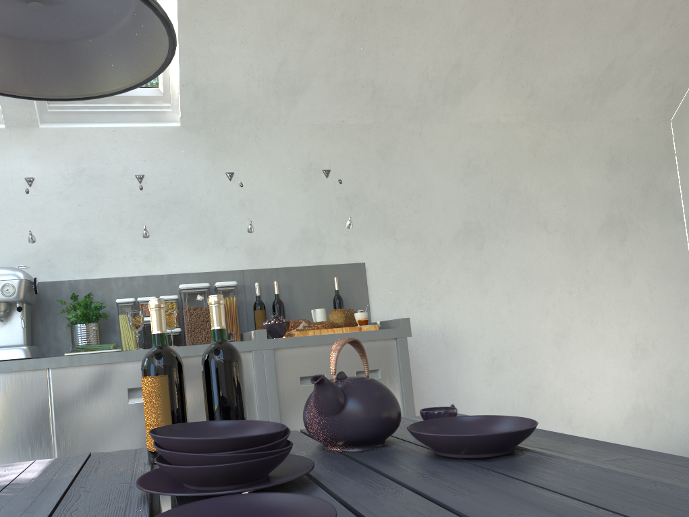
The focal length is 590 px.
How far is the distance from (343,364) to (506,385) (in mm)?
1385

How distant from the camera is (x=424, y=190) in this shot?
3.92m

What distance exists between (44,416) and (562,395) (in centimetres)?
316

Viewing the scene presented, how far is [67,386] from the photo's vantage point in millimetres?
2574

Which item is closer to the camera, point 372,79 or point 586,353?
point 372,79

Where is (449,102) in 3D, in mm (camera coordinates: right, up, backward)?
(664, 984, -3963)

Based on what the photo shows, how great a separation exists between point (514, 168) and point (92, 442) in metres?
3.14

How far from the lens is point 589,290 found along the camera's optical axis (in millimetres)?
4189

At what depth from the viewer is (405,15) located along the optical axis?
3526 mm

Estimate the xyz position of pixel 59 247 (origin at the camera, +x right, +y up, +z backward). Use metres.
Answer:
(-1.59, 0.07, -3.17)

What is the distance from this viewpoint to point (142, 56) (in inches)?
41.8

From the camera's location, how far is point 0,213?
3097mm

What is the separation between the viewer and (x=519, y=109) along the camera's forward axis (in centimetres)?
416

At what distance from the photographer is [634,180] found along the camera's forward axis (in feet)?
14.6

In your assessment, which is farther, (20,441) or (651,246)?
(651,246)

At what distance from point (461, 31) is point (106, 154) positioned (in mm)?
2202

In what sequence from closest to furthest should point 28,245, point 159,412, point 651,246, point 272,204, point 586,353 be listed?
1. point 159,412
2. point 28,245
3. point 272,204
4. point 586,353
5. point 651,246

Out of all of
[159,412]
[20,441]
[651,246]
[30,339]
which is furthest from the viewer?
[651,246]

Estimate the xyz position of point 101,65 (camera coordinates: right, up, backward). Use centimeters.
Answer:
(-45, 36, -109)

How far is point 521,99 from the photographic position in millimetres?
4114

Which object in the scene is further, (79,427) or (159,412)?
(79,427)

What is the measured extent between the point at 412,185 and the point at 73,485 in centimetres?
317

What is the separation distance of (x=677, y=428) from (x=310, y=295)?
2.71 m
